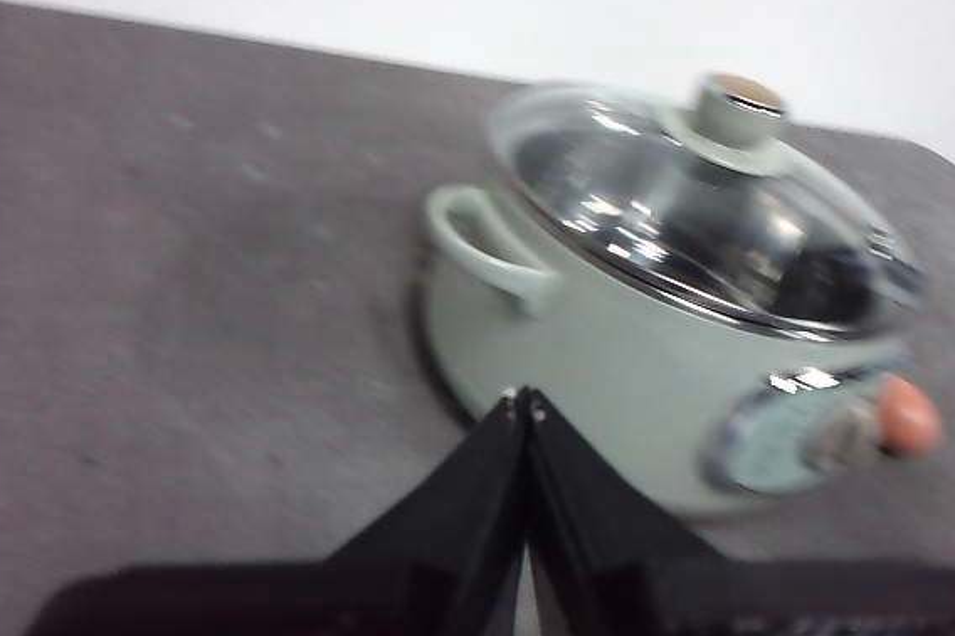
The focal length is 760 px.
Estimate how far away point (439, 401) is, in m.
0.41
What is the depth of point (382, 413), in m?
0.40
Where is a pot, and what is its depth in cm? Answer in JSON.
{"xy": [636, 290], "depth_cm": 30.7}
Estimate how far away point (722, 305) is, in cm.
30.3
